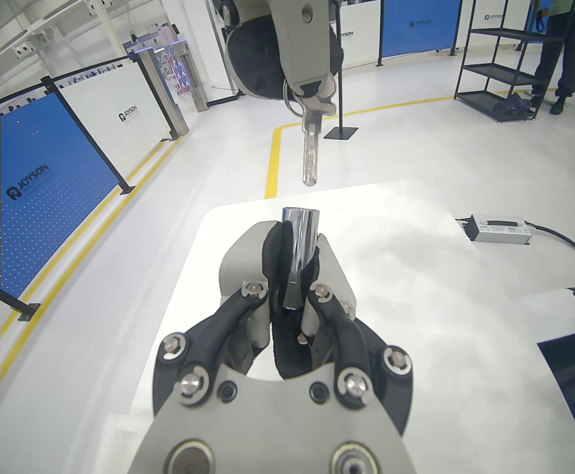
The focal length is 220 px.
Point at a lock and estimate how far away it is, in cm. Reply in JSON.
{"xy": [299, 234], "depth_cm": 9.9}
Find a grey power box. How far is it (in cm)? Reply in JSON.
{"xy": [494, 222], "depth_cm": 102.1}
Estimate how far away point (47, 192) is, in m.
1.62
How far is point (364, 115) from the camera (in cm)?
258.4
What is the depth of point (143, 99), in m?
2.80
